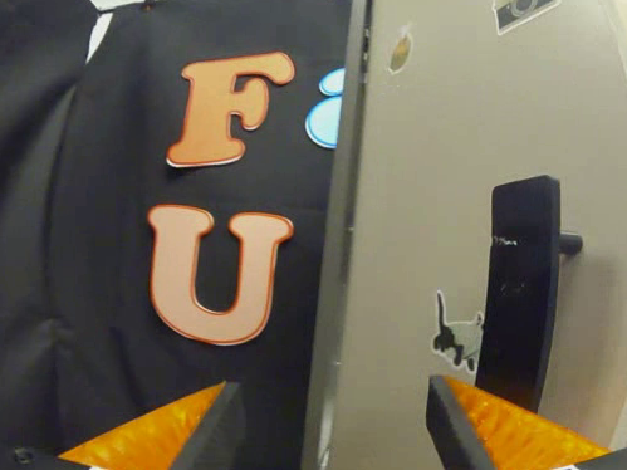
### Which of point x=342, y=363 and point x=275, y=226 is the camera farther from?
Point x=275, y=226.

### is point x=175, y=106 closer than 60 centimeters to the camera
No.

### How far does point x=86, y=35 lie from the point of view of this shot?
94.5 centimeters.

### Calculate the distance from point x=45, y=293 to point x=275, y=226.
60.1 centimeters.

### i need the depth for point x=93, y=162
91.1 centimeters.

